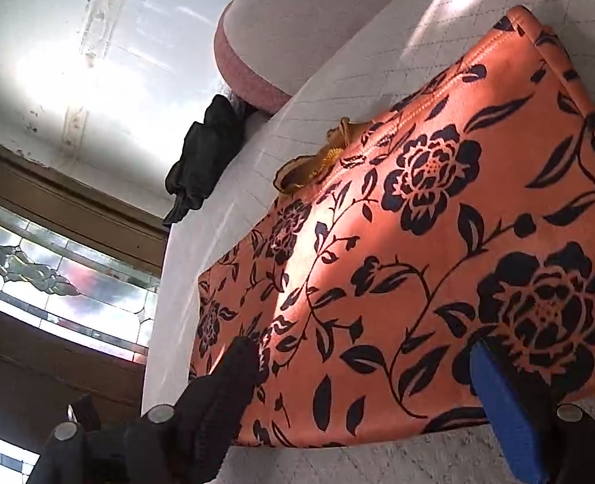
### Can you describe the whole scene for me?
A gripper is positioned over a pale quilted surface where an orange fabric item with a black floral pattern is spread out. A bunched black cloth and a rounded grey object with a pinkish edge lie farther back. Sunlight falls across the scene, and a decorative leaded glass window in a brown frame is at the left.

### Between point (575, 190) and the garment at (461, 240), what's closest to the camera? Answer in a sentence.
That would be point (575, 190).

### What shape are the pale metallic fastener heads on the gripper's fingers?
Round

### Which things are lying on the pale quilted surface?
Orange floral fabric, yellowish-brown strip, black cloth, rounded grey object with pinkish edge

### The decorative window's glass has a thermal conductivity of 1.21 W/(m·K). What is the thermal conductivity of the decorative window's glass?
1.21 W/(m·K)

